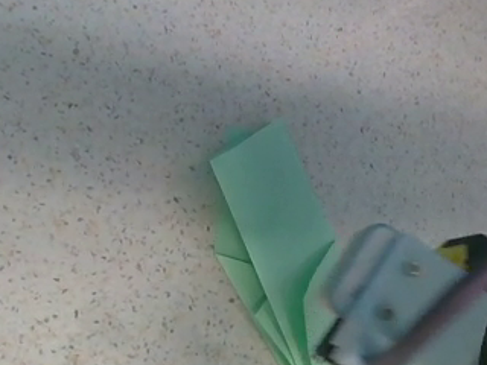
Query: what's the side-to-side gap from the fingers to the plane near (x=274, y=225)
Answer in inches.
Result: 1.8 to the right
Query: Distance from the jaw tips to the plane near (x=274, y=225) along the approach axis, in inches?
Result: 10.8
